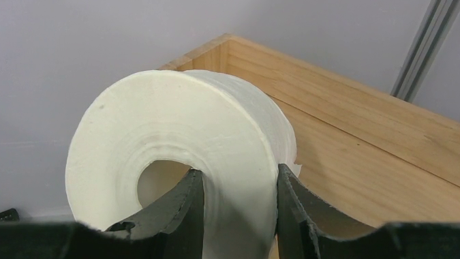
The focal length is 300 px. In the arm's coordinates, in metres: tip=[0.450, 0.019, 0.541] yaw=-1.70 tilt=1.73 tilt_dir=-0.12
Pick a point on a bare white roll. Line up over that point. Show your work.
Bare white roll: pixel (194, 118)
Where the gripper would land: (242, 169)
Error right in the image ≈ -0.020 m
Error up in the image ≈ -0.001 m
Image right, in the arm's axes = (cos(yaw), sin(yaw)) = (cos(-1.70), sin(-1.70)) = (-0.129, -0.992)
Image up, in the arm's axes = (-sin(yaw), cos(yaw)) = (0.992, -0.129)
Move = error right * image right + error up * image up = -0.020 * (-0.129, -0.992) + (-0.001) * (0.992, -0.129) = (0.002, 0.020) m
New position = tip + move = (0.450, 0.019) + (0.002, 0.020) = (0.452, 0.039) m
Distance to move = sqrt(0.002^2 + 0.020^2) = 0.02010 m
Already lined up (within 0.02 m)? 0.02010 >= 0.02, so no
